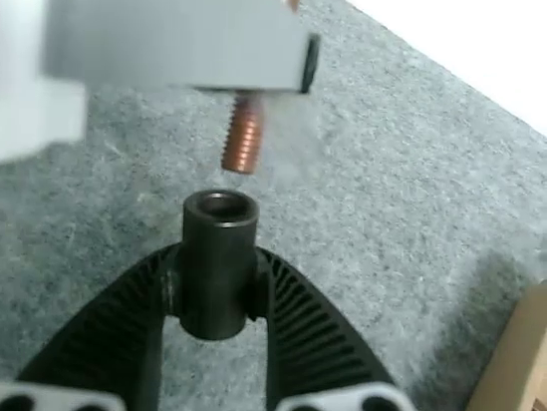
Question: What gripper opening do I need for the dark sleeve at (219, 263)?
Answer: 2.1 cm

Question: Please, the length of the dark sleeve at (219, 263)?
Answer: 3.8 cm

